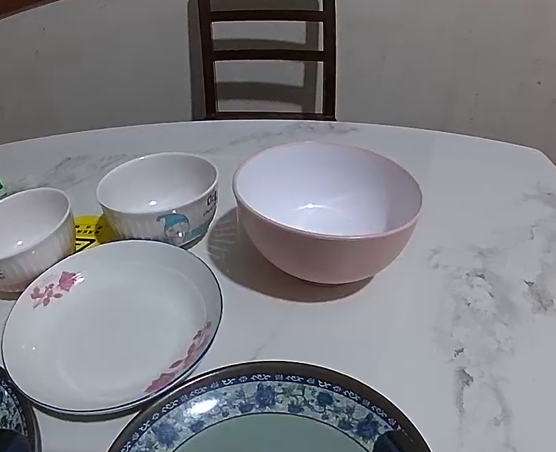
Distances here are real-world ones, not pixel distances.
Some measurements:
Distance, pixel (550,380) to pixel (124,362)?
Approximately 13.3 inches.
Between pixel (158,259) and pixel (49,346), which is nearer the lens?
Pixel (49,346).
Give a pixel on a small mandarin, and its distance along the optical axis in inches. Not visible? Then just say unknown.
unknown
